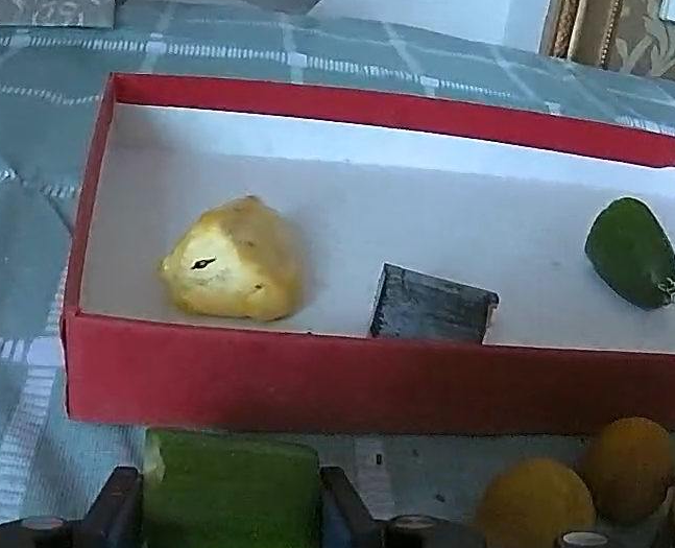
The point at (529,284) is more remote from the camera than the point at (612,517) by 0.106 m.
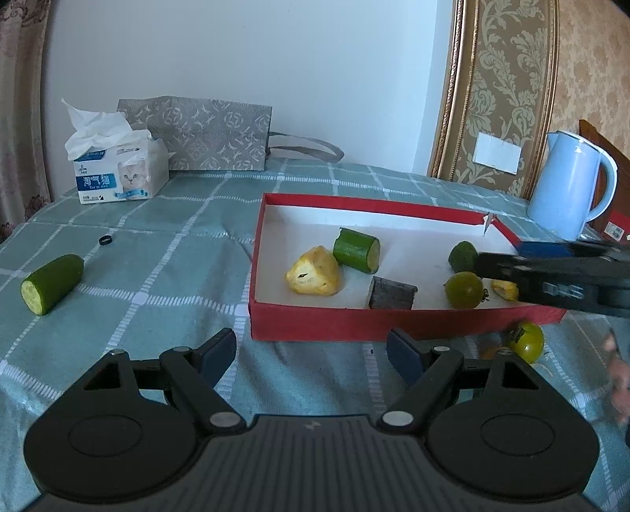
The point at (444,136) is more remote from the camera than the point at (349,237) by 0.402 m.
